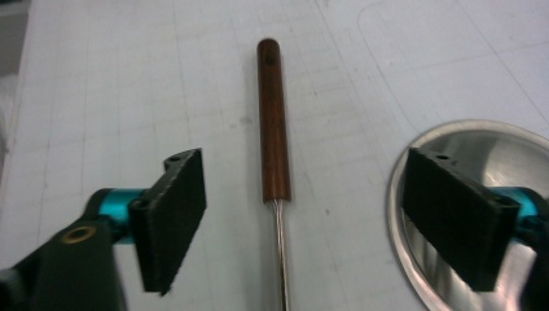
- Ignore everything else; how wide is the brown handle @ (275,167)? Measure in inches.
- Approximately 0.6 inches.
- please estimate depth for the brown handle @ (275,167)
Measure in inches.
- Approximately 6.6 inches.
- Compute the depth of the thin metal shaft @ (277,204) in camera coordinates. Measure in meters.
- Approximately 0.166 meters.
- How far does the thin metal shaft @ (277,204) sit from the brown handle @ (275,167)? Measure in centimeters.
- Approximately 2.1 centimeters.
